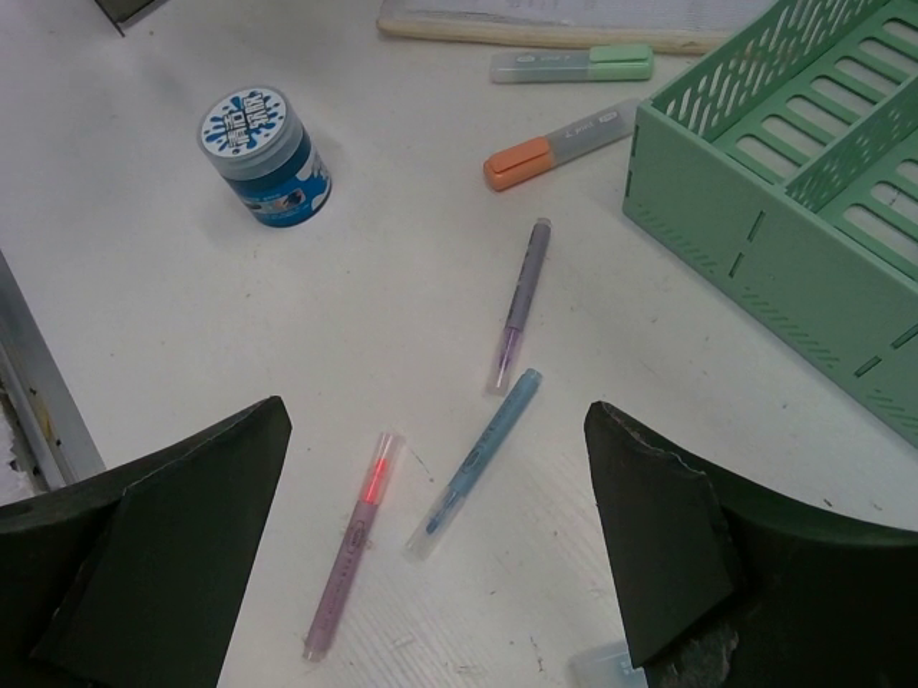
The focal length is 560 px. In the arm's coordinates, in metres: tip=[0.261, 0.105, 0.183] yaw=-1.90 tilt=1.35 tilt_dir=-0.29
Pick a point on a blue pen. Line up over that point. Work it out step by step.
Blue pen: pixel (448, 505)
Where the gripper would land: (492, 521)
Gap right in the image ≈ -0.023 m
Gap up in the image ≈ 0.008 m
Image right, in the arm's axes = (cos(yaw), sin(yaw)) = (cos(-1.90), sin(-1.90)) = (-0.323, -0.946)
Image up, in the arm's axes = (-sin(yaw), cos(yaw)) = (0.946, -0.323)
Move = gap right × image right + gap up × image up = -0.023 × (-0.323, -0.946) + 0.008 × (0.946, -0.323) = (0.015, 0.019) m
New position = tip + move = (0.261, 0.105) + (0.015, 0.019) = (0.276, 0.124) m
Distance to move = √(0.015² + 0.019²) = 0.024 m
Already lined up (within 0.02 m)? 0.024 ≥ 0.02, so no
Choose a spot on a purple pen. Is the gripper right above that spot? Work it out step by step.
Purple pen: pixel (498, 380)
Where the gripper would land: (492, 521)
Gap right in the image ≈ 0.006 m
Gap up in the image ≈ 0.078 m
Image right, in the arm's axes = (cos(yaw), sin(yaw)) = (cos(-1.90), sin(-1.90)) = (-0.323, -0.946)
Image up, in the arm's axes = (-sin(yaw), cos(yaw)) = (0.946, -0.323)
Move = gap right × image right + gap up × image up = 0.006 × (-0.323, -0.946) + 0.078 × (0.946, -0.323) = (0.072, -0.031) m
New position = tip + move = (0.261, 0.105) + (0.072, -0.031) = (0.333, 0.074) m
Distance to move = √(0.072² + (-0.031)²) = 0.078 m
Lined up (within 0.02 m)? 0.078 ≥ 0.02, so no
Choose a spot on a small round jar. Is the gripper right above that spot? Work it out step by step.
Small round jar: pixel (253, 136)
Where the gripper would land: (492, 521)
Gap right in the image ≈ -0.139 m
Gap up in the image ≈ 0.221 m
Image right, in the arm's axes = (cos(yaw), sin(yaw)) = (cos(-1.90), sin(-1.90)) = (-0.323, -0.946)
Image up, in the arm's axes = (-sin(yaw), cos(yaw)) = (0.946, -0.323)
Move = gap right × image right + gap up × image up = -0.139 × (-0.323, -0.946) + 0.221 × (0.946, -0.323) = (0.254, 0.060) m
New position = tip + move = (0.261, 0.105) + (0.254, 0.060) = (0.515, 0.165) m
Distance to move = √(0.254² + 0.060²) = 0.261 m
Lined up (within 0.02 m)? 0.261 ≥ 0.02, so no
